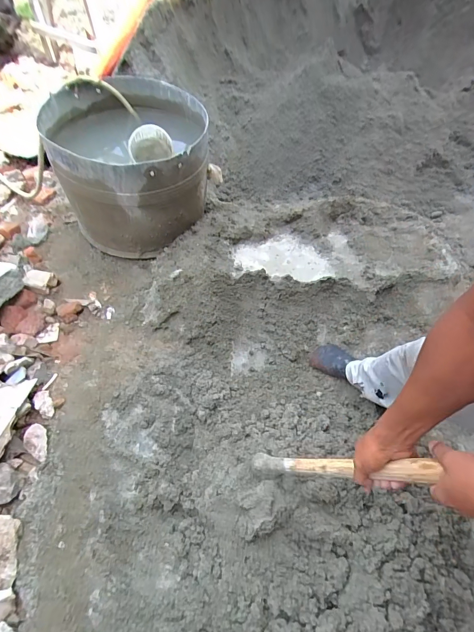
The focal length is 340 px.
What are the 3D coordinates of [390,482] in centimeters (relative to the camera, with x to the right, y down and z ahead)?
(23.6, 25.7, 52.5)

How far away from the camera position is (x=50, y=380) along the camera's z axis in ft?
3.481

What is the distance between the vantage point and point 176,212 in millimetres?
1204

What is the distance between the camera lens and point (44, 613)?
76.2 cm

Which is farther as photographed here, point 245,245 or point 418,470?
point 245,245

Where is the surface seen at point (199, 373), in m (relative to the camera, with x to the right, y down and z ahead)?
(-0.122, 0.191, 1.125)

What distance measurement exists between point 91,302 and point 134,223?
32.7 cm

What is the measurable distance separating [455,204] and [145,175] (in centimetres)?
131.9

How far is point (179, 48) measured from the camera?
1611 millimetres

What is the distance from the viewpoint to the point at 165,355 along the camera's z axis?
115.7 centimetres

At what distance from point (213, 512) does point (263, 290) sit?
0.700m

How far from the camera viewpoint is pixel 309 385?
3.599 feet

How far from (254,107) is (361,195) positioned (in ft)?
2.156

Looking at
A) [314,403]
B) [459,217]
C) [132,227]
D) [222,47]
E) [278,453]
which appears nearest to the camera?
[278,453]

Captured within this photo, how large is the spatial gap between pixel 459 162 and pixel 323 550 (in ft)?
5.390

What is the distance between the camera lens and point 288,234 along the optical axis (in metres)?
1.330

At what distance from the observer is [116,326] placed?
119.6 cm

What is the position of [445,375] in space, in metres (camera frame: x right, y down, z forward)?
(0.246, 0.070, 0.402)

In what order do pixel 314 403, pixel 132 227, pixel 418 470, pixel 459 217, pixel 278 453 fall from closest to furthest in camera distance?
pixel 418 470 < pixel 278 453 < pixel 314 403 < pixel 132 227 < pixel 459 217

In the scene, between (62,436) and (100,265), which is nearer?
(62,436)

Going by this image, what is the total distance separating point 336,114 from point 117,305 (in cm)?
120.9

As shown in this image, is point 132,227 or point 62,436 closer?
point 62,436

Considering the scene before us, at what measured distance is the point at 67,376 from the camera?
1.074 meters
